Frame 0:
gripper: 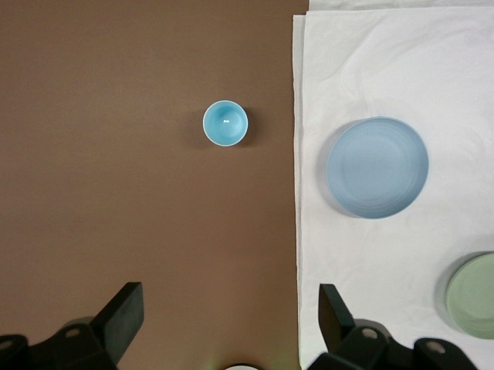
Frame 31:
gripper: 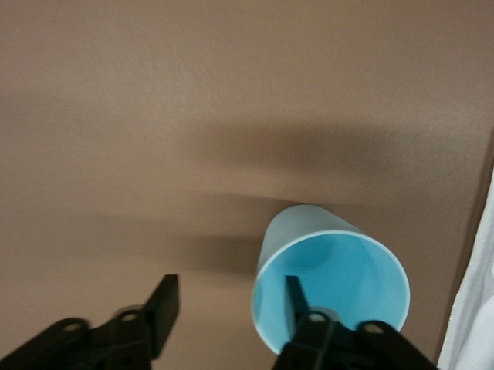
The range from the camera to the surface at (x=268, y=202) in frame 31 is 22.0 cm.
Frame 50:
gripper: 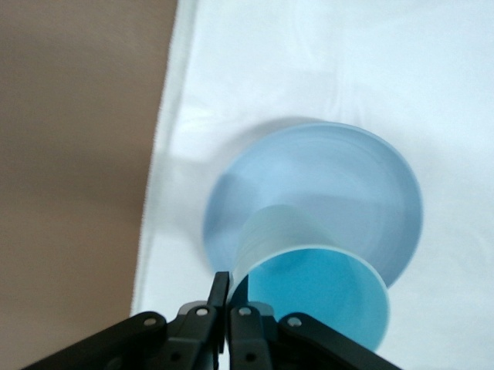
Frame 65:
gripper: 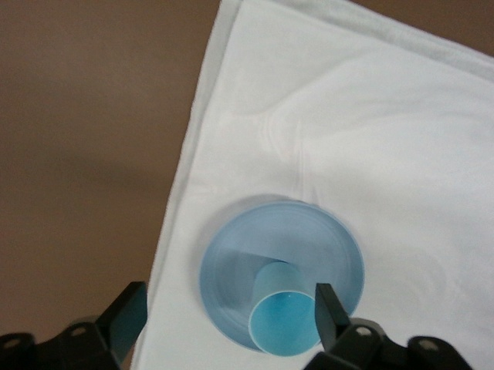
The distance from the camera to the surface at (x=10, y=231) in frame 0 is 64.3 cm.
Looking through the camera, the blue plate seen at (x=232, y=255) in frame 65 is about 36.5 cm away.
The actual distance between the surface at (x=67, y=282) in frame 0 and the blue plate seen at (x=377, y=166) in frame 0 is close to 71.2 cm.
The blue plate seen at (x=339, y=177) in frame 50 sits 27.1 cm from the camera.
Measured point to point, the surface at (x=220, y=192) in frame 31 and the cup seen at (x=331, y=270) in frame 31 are 9.9 cm apart.
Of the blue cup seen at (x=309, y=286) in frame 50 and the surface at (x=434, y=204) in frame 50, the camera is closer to the blue cup seen at (x=309, y=286) in frame 50.
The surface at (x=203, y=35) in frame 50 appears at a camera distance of 23.3 cm.
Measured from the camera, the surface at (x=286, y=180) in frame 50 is 27.1 cm away.
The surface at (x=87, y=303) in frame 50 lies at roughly 31.6 cm from the camera.
